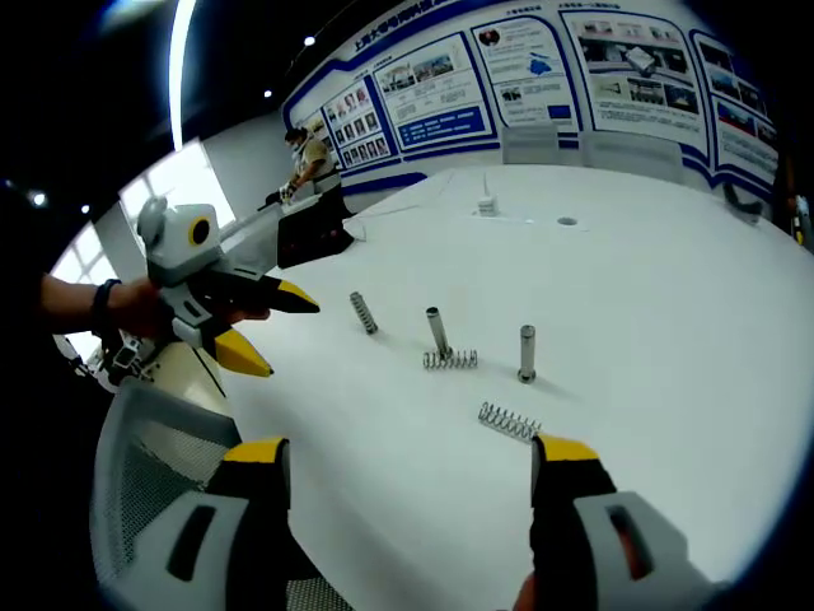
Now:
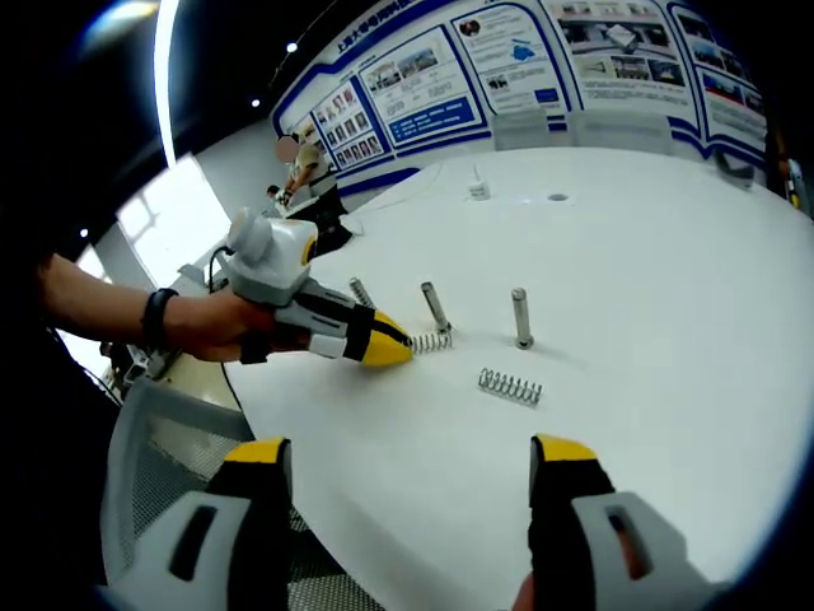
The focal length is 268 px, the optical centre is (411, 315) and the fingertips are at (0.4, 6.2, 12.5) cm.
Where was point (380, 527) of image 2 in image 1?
[372, 528]
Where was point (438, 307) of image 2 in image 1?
[441, 334]
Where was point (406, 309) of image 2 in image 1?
[407, 330]
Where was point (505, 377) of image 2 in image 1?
[506, 412]
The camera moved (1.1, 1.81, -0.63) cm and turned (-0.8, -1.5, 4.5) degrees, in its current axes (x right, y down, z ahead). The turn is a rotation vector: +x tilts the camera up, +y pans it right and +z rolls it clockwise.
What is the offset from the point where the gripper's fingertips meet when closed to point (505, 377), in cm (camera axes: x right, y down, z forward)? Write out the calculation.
In image 1: (506, 412)
Lens distortion: too large to triangulate
Depth by eye: about 19.8 cm
Right of the camera: about 7.4 cm
Down from the camera: about 4.9 cm
Offset = (right, down, depth) - fingertips = (7.4, 4.9, 19.8) - (0.4, 6.2, 12.5) = (7.0, -1.3, 7.3) cm
Would the fingertips close on that exact spot? no
